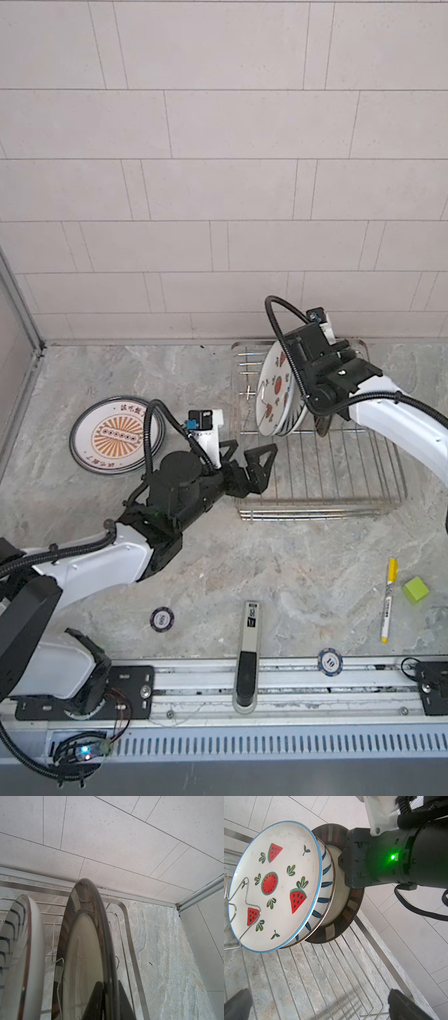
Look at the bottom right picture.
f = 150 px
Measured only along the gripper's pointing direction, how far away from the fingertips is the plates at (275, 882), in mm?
183 millimeters

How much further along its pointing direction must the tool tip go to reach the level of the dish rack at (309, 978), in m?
0.158 meters

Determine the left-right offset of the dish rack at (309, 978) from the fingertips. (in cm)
Left: 1.8 centimeters

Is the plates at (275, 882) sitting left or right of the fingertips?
Left

